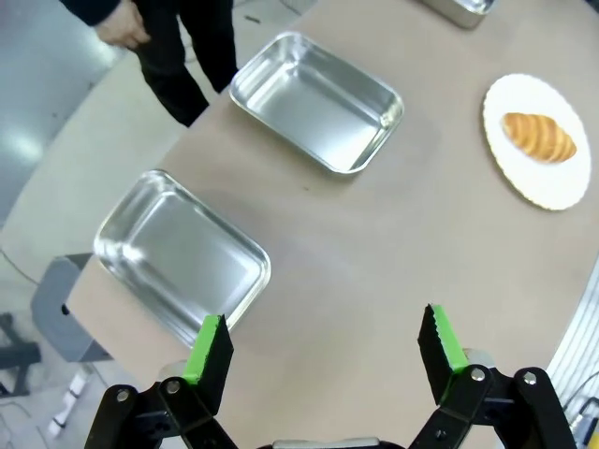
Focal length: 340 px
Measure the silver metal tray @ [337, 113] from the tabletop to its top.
around 4.8 cm
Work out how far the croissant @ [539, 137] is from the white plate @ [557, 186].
around 8.1 cm
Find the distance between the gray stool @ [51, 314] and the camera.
around 80.8 cm
